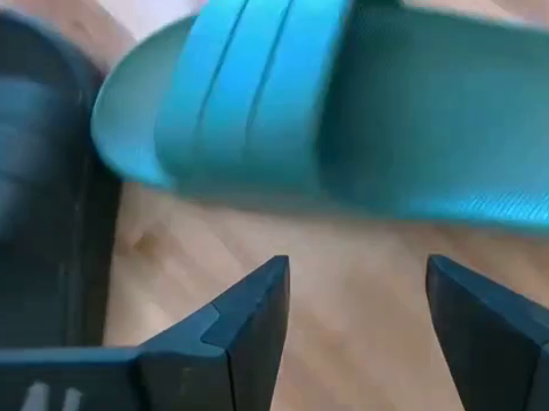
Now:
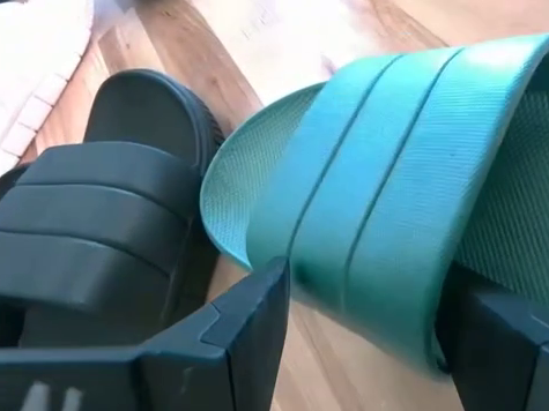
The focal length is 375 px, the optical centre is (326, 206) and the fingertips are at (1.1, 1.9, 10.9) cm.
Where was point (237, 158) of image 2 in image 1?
[125, 87]
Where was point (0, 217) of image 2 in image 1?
out of view
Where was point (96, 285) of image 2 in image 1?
out of view
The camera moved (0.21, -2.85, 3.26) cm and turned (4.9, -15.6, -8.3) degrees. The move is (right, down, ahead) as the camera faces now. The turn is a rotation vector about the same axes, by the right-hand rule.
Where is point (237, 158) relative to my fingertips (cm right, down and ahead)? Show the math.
Same point in image 1: (125, 87)
Lens distortion: small
Without the rotation = (125, 87) rotated by (-4.9, 15.6, 8.3) degrees = (259, 113)
Parallax in y = 113 - 158 = -45 px
Pixels from centre = 113 - 206 = -93 px
Depth = (focal length · move down - pixels from centre · move ahead) / parallax = (375 · (-2.85) - (-93) · 3.26) / (-45) = (-1068.75 - (-303.18)) / (-45) = -765.57 / (-45) = 17.0 cm
Right of the camera = (x - centre x) · depth / focal length = (237 - 326) · 17.0 / 375 = -4.0 cm
Down from the camera = (y - centre y) · depth / focal length = (158 - 206) · 17.0 / 375 = -2.2 cm
Offset = (right, down, depth) - fingertips = (-4.0, -2.2, 17.0) - (1.1, 1.9, 10.9) = (-5.1, -4.1, 6.1) cm
Would the fingertips close on that exact spot? no
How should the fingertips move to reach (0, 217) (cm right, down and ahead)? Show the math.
Same point in image 1: out of view, so can't triangulate
Depth by eye ≈ 16.9 cm
Right of the camera ≈ -14.9 cm
Down from the camera ≈ 0.5 cm
Offset = (right, down, depth) - fingertips = (-14.9, 0.5, 16.9) - (1.1, 1.9, 10.9) = (-16.0, -1.4, 6.0) cm
Would the fingertips close on that exact spot? no
